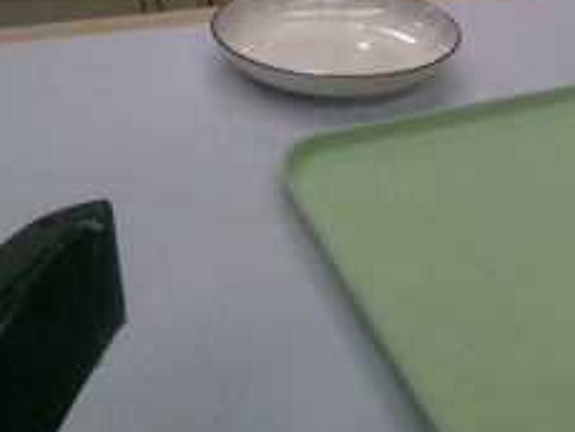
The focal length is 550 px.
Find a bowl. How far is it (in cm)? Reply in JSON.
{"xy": [325, 38], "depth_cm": 44.1}
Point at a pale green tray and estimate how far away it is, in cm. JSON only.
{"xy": [478, 204], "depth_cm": 28.5}
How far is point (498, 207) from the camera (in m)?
0.28
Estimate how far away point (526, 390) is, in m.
0.20
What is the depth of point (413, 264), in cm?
24.8
